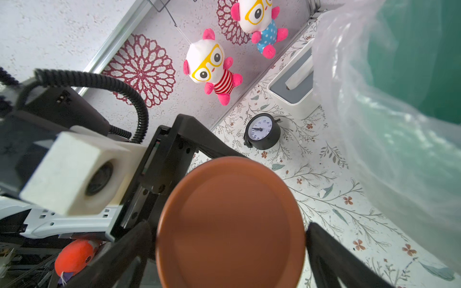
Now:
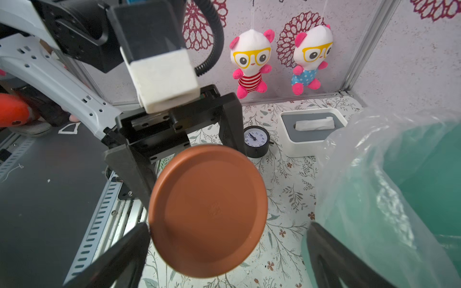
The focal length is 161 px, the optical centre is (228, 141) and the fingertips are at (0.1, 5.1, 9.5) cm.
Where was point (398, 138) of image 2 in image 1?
[374, 24]
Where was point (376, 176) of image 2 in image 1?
[357, 99]
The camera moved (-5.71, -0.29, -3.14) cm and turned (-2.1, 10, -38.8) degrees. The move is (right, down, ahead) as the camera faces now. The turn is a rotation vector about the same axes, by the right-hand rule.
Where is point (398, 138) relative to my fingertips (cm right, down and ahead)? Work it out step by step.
Match in image 1: (374, 24)
Lens distortion: small, but non-square pixels can throw off triangulation
Depth: about 16.2 cm
Right of the camera = (x - centre x) * depth / focal length = (398 - 228) * 16.2 / 161 = 17.1 cm
Down from the camera = (y - centre y) * depth / focal length = (138 - 141) * 16.2 / 161 = -0.3 cm
From the fingertips = (right, down, depth) - fingertips = (17.1, -0.3, 16.2) - (0.1, 5.1, 9.5) = (17.0, -5.4, 6.7) cm
If I closed now, would that point be between the fingertips? no
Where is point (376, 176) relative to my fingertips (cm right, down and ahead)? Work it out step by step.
Match in image 1: (357, 99)
Lens distortion: small
With the camera's turn undone = (357, 99) rotated by (2.1, -10, 38.8) degrees = (318, 170)
Parallax in x = 318 - 376 = -58 px
Pixels from centre = 318 - 228 = 90 px
Depth = (focal length * move right - pixels from centre * move ahead) / parallax = (161 * (-5.71) - 90 * (-3.14)) / (-58) = (-919.31 - (-282.6)) / (-58) = -636.71 / (-58) = 11.0 cm
Right of the camera: about 10.1 cm
Down from the camera: about 2.2 cm
From the fingertips = (right, down, depth) - fingertips = (10.1, 2.2, 11.0) - (0.1, 5.1, 9.5) = (10.0, -2.9, 1.5) cm
If I closed now, would that point be between the fingertips? no
